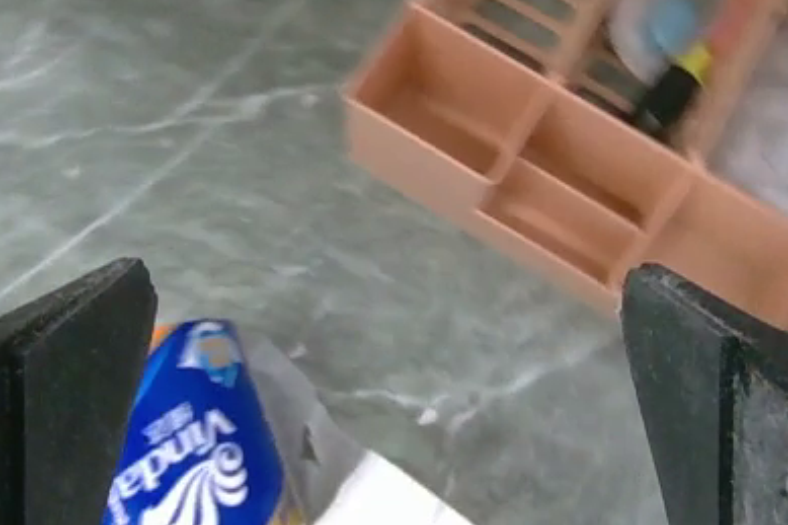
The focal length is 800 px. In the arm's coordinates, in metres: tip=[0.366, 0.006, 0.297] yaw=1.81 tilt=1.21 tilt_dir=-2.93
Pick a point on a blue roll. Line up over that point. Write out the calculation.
Blue roll: pixel (183, 479)
Where the gripper would land: (375, 384)
Offset right in the image ~ -0.077 m
Offset up in the image ~ -0.044 m
Image right, in the arm's axes = (cos(yaw), sin(yaw)) = (cos(1.81), sin(1.81)) = (-0.237, 0.972)
Image up, in the arm's axes = (-sin(yaw), cos(yaw)) = (-0.972, -0.237)
Move = offset right * image right + offset up * image up = -0.077 * (-0.237, 0.972) + (-0.044) * (-0.972, -0.237) = (0.061, -0.064) m
Goal = tip + move = (0.366, 0.006) + (0.061, -0.064) = (0.427, -0.058) m
Length of the move = sqrt(0.061**2 + (-0.064)**2) = 0.088 m
Lined up before the move (within 0.02 m)? 0.088 >= 0.02, so no
